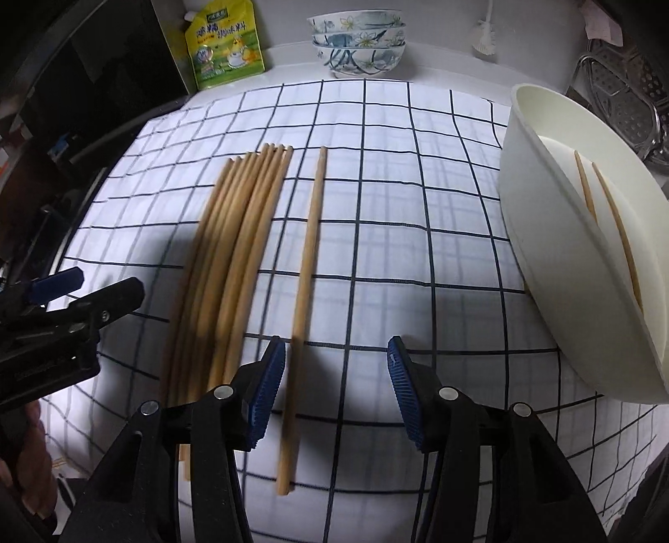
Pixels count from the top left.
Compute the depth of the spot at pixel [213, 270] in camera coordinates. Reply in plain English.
The spot at pixel [213, 270] sits about 15.4 centimeters away.
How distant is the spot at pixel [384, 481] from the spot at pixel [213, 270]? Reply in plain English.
It's about 16.1 centimeters.
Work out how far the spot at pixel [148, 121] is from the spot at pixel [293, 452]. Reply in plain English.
Approximately 52.9 centimeters.
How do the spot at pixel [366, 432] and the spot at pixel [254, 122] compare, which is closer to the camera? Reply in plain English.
Going with the spot at pixel [366, 432].
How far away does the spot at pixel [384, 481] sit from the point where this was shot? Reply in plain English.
10.2 centimeters from the camera.
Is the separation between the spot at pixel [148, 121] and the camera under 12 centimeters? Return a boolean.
False
